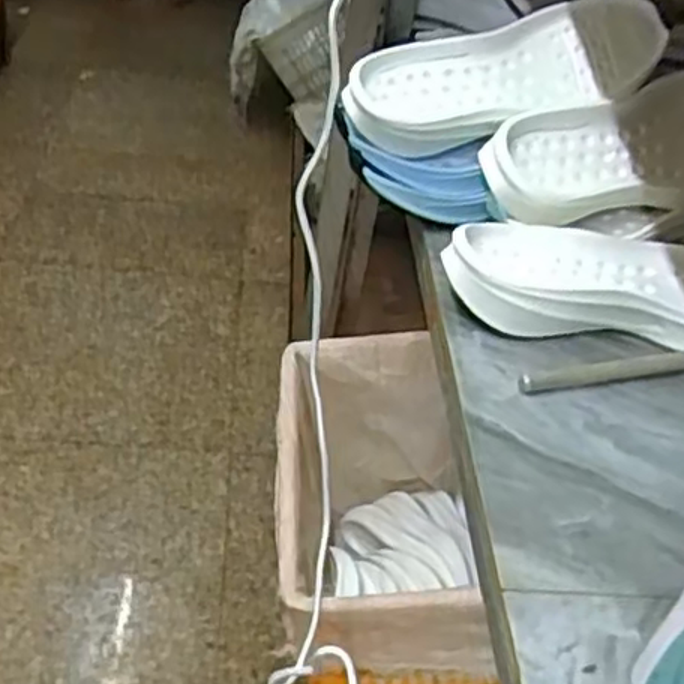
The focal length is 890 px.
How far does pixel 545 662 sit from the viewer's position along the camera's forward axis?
466 millimetres

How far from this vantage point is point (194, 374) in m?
2.000

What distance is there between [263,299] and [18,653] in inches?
43.20

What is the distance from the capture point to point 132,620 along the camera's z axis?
1490 mm

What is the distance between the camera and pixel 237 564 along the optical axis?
1613 mm

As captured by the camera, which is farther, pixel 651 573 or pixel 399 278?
pixel 399 278

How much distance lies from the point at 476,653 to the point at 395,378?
0.439 metres

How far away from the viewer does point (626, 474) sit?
0.584 metres

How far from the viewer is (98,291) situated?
220.6cm

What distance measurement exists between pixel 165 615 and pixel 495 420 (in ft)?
3.522

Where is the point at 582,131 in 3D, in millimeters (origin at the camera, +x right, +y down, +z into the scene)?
(197, -173, 749)

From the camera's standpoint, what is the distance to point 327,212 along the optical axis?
1337 mm

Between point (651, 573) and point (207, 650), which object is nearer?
point (651, 573)

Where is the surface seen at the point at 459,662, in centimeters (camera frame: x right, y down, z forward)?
(14.0, 38.1, 105.3)

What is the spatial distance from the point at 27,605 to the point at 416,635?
0.795 metres

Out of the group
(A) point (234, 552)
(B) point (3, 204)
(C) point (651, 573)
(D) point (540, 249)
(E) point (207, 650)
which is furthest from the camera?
(B) point (3, 204)

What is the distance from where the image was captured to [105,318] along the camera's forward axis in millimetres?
2118

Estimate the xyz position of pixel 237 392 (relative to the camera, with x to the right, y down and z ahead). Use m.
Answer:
(-0.233, 0.112, 1.968)

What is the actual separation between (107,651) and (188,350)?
0.784m

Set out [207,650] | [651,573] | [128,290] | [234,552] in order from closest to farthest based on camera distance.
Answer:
[651,573] < [207,650] < [234,552] < [128,290]

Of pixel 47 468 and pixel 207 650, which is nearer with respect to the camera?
pixel 207 650

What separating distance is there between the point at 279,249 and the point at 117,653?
1.393m

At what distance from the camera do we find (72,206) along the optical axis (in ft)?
8.008
